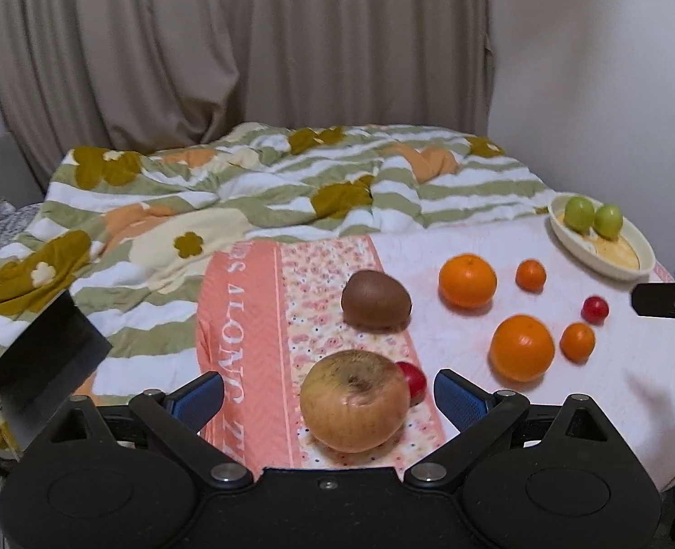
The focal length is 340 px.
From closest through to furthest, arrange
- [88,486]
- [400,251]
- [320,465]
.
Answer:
[88,486]
[320,465]
[400,251]

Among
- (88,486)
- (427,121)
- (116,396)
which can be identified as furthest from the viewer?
(427,121)

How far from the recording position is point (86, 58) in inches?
32.17

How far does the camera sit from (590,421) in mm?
73

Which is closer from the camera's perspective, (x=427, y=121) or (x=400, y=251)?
(x=400, y=251)

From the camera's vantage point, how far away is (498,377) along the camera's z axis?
259mm

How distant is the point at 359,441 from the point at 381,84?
1469mm

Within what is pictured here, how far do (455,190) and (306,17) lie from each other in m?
0.91

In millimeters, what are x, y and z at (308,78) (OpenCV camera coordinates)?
(-115, -818, 1246)

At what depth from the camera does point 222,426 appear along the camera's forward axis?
20.5 centimetres

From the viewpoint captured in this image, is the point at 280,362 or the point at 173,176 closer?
the point at 280,362

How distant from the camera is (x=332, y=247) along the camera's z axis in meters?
0.40

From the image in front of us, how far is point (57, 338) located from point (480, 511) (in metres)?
0.77

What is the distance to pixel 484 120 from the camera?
4.439 feet

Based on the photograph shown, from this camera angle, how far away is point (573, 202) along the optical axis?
1.335 feet

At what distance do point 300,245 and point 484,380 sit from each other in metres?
0.25

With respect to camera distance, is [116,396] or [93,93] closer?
[116,396]

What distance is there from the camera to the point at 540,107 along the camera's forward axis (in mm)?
997

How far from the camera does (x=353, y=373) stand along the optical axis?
203 millimetres

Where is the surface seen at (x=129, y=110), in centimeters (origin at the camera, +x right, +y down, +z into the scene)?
(-78.8, -64.7, 101.8)

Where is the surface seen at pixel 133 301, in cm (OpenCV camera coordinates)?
(-41.2, 4.8, 59.8)

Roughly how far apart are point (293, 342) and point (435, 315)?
136 millimetres

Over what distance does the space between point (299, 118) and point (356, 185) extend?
71.3 centimetres
